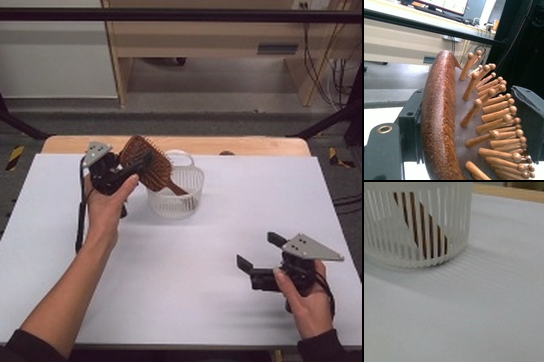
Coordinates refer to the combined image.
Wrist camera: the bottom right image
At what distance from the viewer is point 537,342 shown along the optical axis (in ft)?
0.73

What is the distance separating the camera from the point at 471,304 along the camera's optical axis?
257 millimetres

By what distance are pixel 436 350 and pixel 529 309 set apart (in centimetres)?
8.5

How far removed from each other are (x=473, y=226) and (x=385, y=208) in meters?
0.14

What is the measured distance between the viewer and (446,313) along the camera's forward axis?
0.25 meters

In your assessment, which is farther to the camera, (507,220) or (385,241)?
(507,220)

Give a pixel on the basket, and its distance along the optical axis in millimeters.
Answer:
(416,207), 260 millimeters

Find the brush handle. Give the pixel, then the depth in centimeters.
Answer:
(423,225), 27.4 centimeters

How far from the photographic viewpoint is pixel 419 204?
0.850 feet

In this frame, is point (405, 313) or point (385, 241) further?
point (385, 241)

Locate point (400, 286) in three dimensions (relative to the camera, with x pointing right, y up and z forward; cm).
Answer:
(-5.2, -1.4, 27.9)

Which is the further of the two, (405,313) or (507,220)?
(507,220)

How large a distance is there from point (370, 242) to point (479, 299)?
124 millimetres

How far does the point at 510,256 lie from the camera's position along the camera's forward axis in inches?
12.56

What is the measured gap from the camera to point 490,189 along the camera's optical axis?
20.03 inches

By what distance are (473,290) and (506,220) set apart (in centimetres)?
14.7

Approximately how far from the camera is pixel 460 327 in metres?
0.23

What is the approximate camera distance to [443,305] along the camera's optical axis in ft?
0.84

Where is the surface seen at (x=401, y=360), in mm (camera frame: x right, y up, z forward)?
(-38, -63, 206)
